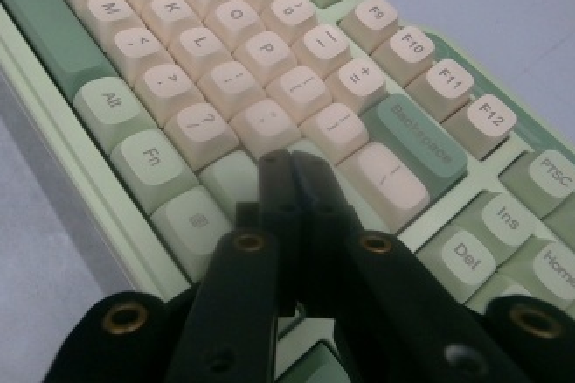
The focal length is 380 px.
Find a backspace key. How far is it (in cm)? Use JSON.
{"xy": [420, 144], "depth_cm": 12.3}
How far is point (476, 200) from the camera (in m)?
0.123
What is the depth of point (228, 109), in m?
0.123
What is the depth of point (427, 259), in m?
0.111
